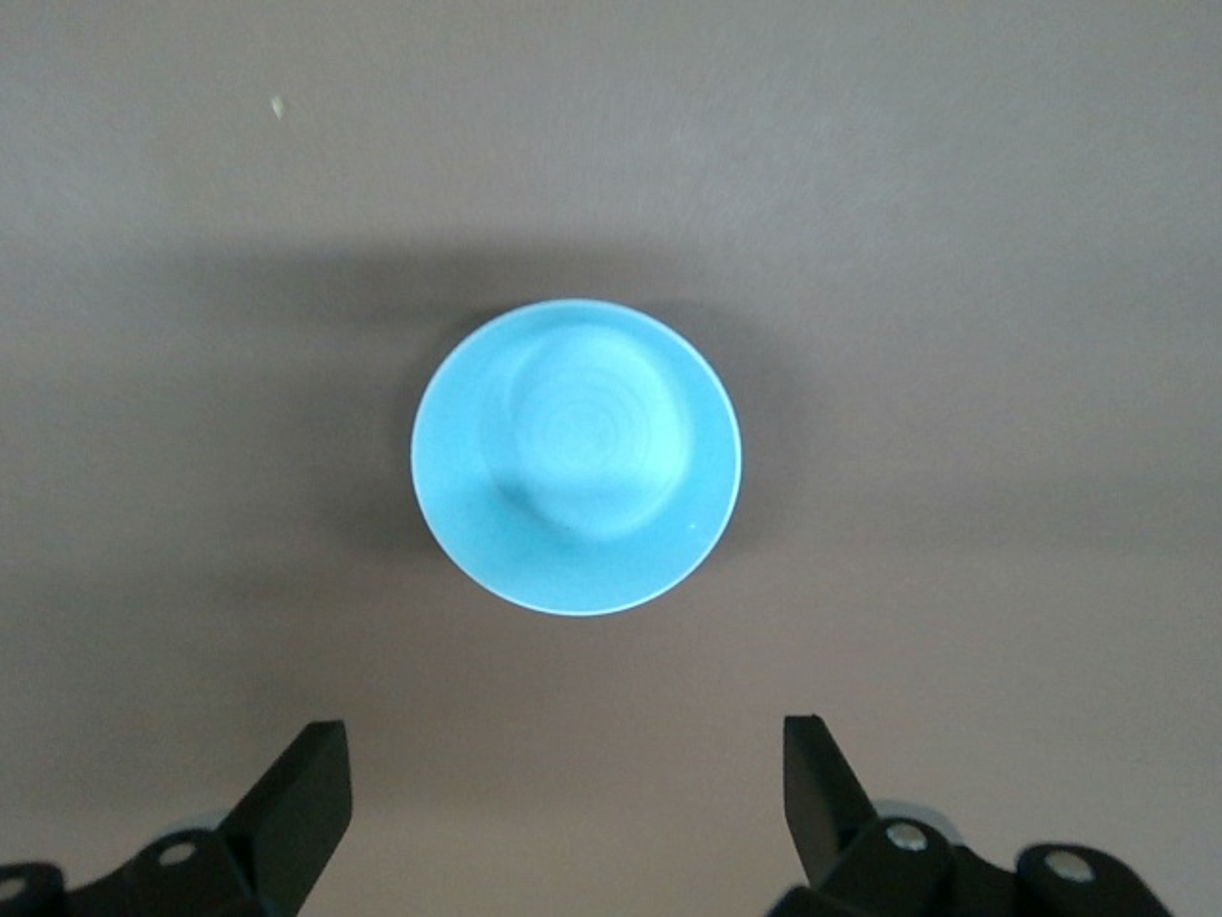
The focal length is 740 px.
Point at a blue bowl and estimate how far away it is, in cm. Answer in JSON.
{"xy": [579, 449], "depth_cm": 31.1}
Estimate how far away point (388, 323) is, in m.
0.299
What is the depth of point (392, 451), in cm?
31.5
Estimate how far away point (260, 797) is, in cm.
11.9
